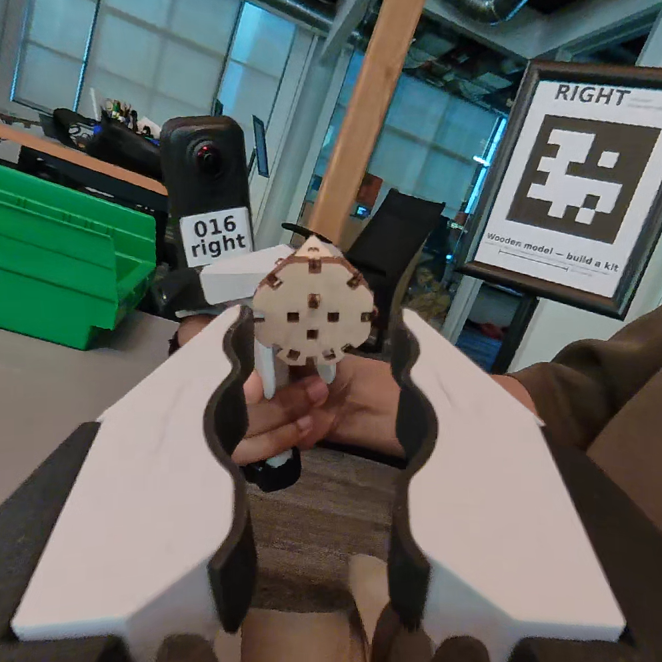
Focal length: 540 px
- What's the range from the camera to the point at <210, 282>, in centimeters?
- 21.2 cm
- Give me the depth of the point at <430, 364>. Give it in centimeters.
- 10.9 cm
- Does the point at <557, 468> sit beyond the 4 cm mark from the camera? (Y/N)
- Y
